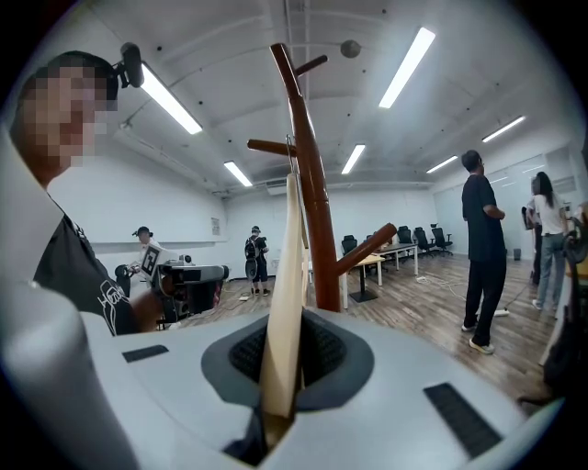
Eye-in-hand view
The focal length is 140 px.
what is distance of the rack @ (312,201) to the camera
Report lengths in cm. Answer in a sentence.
Along the camera's viewing axis, the rack @ (312,201) is 17.0 centimetres out.
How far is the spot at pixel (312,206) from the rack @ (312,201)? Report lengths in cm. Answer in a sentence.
The spot at pixel (312,206) and the rack @ (312,201) sit about 0.6 centimetres from each other.
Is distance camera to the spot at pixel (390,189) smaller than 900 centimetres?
Yep
